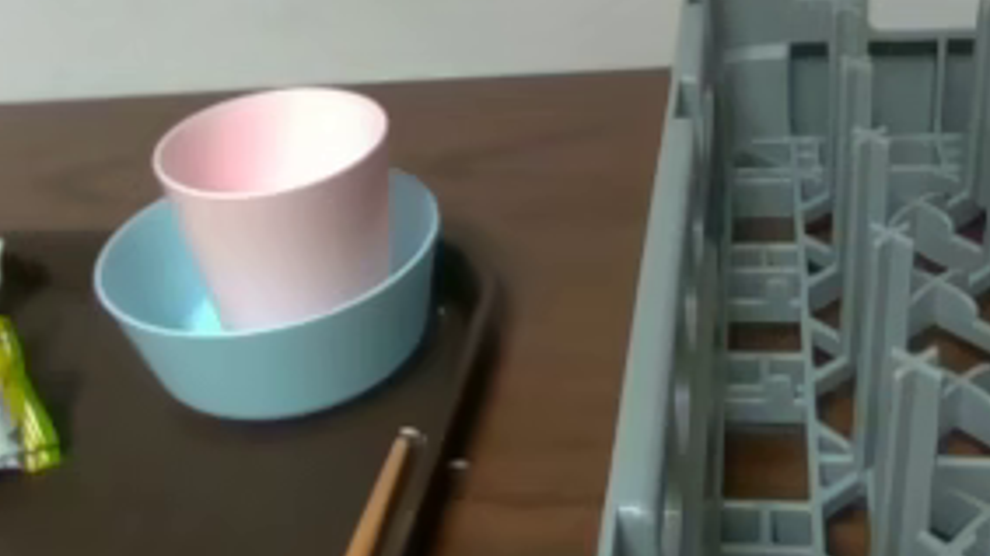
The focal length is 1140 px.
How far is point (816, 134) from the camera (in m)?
0.480
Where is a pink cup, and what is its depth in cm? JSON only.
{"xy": [302, 243], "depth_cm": 35.0}
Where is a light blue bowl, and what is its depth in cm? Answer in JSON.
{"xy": [271, 372], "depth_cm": 36.0}
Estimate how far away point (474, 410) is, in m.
0.379
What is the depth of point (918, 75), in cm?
47.1
